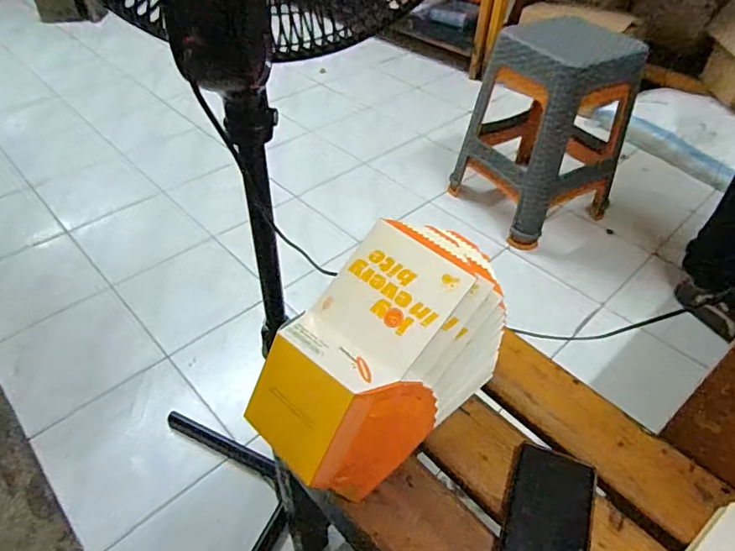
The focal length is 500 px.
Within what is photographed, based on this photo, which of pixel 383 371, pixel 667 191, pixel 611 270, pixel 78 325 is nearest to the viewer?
pixel 383 371

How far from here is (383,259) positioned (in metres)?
0.452

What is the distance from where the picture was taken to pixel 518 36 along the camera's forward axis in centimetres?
139.2

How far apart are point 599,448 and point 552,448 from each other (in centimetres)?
5.0

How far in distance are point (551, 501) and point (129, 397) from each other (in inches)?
37.28

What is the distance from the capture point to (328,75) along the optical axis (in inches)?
100.48

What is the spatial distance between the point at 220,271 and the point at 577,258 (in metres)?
1.060

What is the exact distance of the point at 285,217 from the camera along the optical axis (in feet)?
4.924

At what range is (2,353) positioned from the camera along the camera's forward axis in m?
1.187

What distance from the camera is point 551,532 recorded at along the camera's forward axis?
46.7 centimetres

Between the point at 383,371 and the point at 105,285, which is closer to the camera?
the point at 383,371

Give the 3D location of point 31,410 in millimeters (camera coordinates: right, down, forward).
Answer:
(-728, 292, 1081)

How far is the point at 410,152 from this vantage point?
6.567 feet

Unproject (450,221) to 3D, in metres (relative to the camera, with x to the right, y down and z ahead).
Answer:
(0.285, -0.185, 1.705)

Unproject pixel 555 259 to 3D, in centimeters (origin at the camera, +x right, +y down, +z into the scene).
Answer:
(55.6, -4.8, 148.0)

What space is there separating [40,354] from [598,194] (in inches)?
64.48

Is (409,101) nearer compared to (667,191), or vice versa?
(667,191)

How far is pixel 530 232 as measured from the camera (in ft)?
4.728

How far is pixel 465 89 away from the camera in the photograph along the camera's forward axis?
8.748ft

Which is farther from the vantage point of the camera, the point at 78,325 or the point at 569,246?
the point at 569,246

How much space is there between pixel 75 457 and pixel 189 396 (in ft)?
0.779

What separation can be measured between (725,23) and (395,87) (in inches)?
57.05

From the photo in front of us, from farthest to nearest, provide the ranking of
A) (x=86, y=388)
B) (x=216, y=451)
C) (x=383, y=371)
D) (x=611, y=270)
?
(x=611, y=270) → (x=86, y=388) → (x=216, y=451) → (x=383, y=371)
